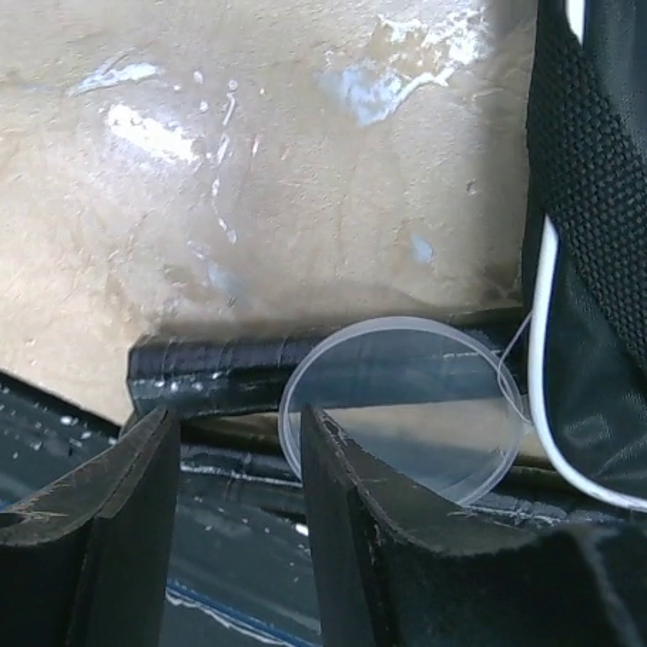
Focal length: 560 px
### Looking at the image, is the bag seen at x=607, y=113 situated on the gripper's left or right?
right

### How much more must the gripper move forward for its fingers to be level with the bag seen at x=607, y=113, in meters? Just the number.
0.023

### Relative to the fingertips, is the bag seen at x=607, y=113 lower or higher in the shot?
higher

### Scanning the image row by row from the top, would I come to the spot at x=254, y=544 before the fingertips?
no

